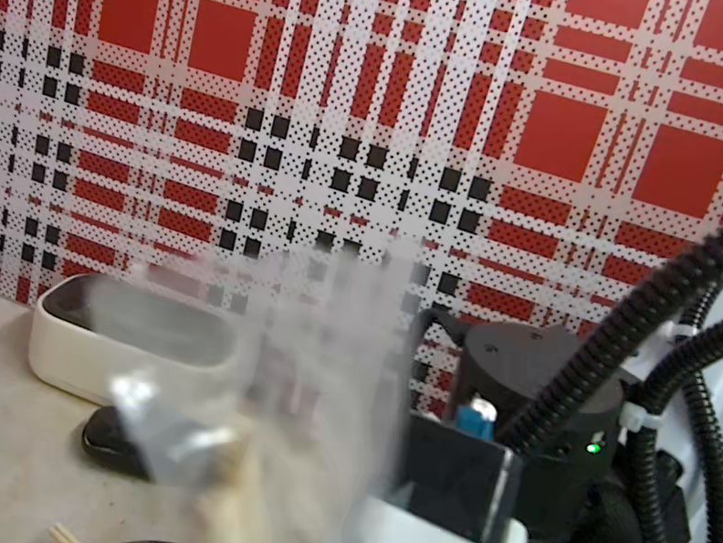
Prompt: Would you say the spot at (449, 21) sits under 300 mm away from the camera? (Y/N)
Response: N

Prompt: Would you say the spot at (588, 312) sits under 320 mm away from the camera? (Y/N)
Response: N

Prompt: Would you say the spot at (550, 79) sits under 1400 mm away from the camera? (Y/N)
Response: Y

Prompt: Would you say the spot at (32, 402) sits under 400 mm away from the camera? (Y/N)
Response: N

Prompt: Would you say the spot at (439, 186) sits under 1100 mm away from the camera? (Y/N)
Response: Y

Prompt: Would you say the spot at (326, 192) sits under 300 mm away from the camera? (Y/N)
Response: N

